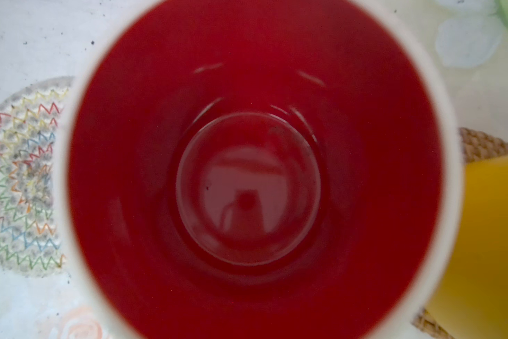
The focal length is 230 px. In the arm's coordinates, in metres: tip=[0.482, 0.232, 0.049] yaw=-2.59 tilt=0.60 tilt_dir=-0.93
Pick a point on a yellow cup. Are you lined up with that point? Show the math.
Yellow cup: at (504, 301)
Going straight down, the gripper lands at: (238, 279)
Error right in the picture ≈ 0.083 m
Error up in the picture ≈ 0.010 m (as if seen from straight overhead; perspective puts the point's pixel below the landing spot)
Picture right, in the arm's axes = (cos(yaw), sin(yaw)) = (cos(-2.59), sin(-2.59)) = (-0.852, -0.524)
Picture up, in the arm's axes = (-sin(yaw), cos(yaw)) = (0.524, -0.852)
Move = error right × picture right + error up × picture up = 0.083 × (-0.852, -0.524) + 0.010 × (0.524, -0.852) = (-0.065, -0.052) m
Target = tip + move = (0.482, 0.232) + (-0.065, -0.052) = (0.417, 0.180) m
Distance to move = √((-0.065)² + (-0.052)²) = 0.083 m
Lined up (within 0.02 m)? 0.083 ≥ 0.02, so no
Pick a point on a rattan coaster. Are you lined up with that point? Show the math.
Rattan coaster: at (483, 146)
Going straight down, the gripper lands at: (238, 279)
Error right in the picture ≈ 0.137 m
Error up in the picture ≈ 0.067 m
Picture right, in the arm's axes = (cos(yaw), sin(yaw)) = (cos(-2.59), sin(-2.59)) = (-0.852, -0.524)
Picture up, in the arm's axes = (-sin(yaw), cos(yaw)) = (0.524, -0.852)
Move = error right × picture right + error up × picture up = 0.137 × (-0.852, -0.524) + 0.067 × (0.524, -0.852) = (-0.082, -0.129) m
Target = tip + move = (0.482, 0.232) + (-0.082, -0.129) = (0.400, 0.103) m
Distance to move = √((-0.082)² + (-0.129)²) = 0.153 m
Lined up (within 0.02 m)? 0.153 ≥ 0.02, so no
